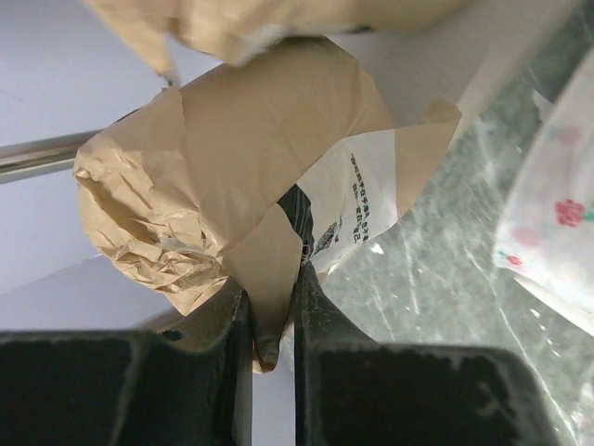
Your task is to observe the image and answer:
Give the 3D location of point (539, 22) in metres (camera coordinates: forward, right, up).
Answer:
(0.144, 0.097, 0.081)

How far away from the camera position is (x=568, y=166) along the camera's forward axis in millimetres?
119

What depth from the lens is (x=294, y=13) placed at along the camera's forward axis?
107 mm

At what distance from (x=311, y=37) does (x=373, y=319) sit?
11.5cm

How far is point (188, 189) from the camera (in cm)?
10.8

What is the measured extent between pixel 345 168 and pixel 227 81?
5.3cm

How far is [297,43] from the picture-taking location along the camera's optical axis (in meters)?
0.143

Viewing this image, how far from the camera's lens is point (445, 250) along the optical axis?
288mm

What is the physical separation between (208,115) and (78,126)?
36.3 cm

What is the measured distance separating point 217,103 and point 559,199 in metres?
0.119

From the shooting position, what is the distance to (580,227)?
119mm

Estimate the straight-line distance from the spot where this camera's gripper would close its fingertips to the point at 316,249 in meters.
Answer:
0.018

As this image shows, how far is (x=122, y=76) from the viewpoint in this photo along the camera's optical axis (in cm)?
38.4

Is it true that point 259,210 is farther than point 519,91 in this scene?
No

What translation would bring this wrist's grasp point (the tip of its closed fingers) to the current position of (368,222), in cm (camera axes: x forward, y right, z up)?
(0.4, 3.0, 2.0)

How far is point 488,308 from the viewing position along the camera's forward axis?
0.906 feet

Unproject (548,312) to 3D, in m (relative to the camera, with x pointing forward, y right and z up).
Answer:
(0.243, 0.170, -0.059)

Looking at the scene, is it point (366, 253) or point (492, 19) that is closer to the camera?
point (492, 19)

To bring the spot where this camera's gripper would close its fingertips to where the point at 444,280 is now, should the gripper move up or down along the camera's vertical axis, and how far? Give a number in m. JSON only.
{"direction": "down", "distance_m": 0.026}

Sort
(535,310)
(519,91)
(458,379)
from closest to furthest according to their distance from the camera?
1. (458,379)
2. (519,91)
3. (535,310)

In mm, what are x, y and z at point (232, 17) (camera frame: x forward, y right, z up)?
(91, -16, 53)

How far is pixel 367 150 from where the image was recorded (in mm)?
143

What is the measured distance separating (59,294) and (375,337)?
0.618m

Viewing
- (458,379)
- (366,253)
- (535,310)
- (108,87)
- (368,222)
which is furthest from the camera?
(108,87)

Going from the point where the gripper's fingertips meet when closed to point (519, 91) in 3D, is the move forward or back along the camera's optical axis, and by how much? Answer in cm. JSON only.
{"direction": "forward", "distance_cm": 6.3}

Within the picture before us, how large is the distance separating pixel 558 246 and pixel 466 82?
8.8 centimetres

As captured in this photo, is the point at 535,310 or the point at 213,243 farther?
the point at 535,310
